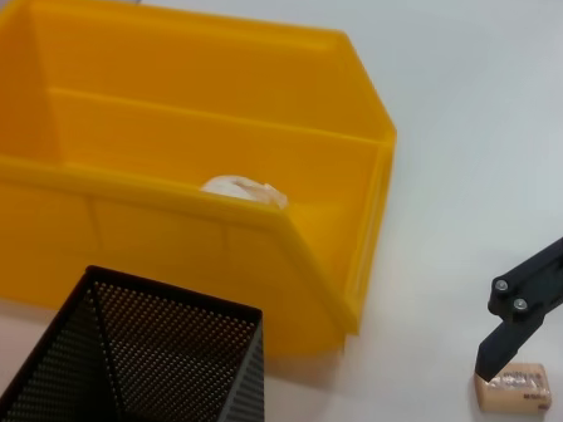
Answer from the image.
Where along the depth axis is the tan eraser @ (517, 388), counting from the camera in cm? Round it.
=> Depth: 37 centimeters.
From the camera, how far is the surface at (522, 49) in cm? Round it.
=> 60 centimeters or so.
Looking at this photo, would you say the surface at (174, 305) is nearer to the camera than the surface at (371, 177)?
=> yes
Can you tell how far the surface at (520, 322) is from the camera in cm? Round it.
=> Roughly 28 centimeters.
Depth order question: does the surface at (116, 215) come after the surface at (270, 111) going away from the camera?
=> no
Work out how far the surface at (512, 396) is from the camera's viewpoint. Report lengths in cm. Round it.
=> Around 37 centimeters.
